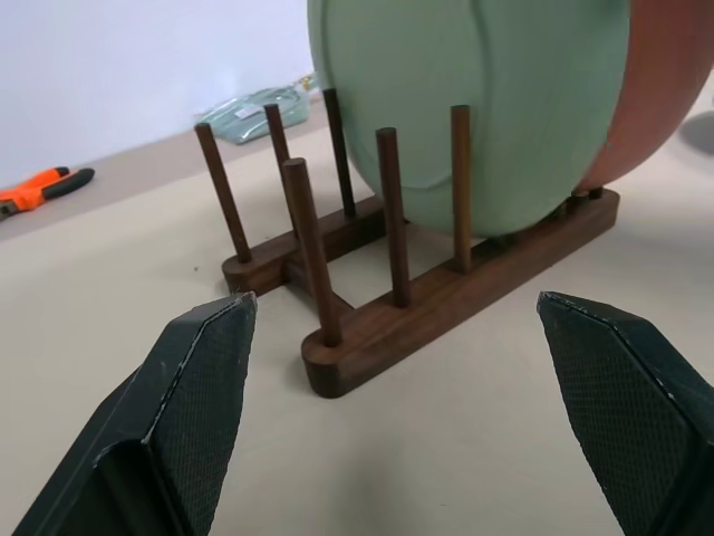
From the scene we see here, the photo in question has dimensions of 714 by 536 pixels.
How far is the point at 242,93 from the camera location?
647mm

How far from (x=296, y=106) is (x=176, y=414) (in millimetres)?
561

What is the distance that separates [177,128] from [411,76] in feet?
1.66

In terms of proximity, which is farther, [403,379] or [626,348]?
[403,379]

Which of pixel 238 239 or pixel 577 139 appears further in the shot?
pixel 238 239

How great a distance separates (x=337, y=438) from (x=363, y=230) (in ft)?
0.48

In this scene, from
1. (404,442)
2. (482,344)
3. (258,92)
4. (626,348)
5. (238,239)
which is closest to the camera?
(626,348)

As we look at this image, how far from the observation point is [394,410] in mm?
171

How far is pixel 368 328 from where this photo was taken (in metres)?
0.19

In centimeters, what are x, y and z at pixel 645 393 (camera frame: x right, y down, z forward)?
(4.3, 1.8, 6.6)

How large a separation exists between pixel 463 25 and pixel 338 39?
0.09 meters

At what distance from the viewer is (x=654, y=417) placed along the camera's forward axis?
0.06m

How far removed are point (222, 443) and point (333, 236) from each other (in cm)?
19.9

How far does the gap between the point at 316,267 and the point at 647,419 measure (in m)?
0.12

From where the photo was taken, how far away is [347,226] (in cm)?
27.5

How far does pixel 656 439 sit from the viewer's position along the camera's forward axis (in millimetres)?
64

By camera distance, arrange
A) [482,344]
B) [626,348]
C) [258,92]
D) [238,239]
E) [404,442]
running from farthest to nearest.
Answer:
[258,92] > [238,239] > [482,344] > [404,442] > [626,348]

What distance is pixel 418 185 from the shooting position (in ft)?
0.73

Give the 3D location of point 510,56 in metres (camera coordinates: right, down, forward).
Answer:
(0.054, -0.076, 0.154)

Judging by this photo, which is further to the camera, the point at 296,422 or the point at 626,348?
the point at 296,422

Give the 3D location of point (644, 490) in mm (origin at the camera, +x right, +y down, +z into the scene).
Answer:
(44, 34, 67)

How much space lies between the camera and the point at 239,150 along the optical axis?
507 mm

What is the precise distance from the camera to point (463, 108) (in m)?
0.17
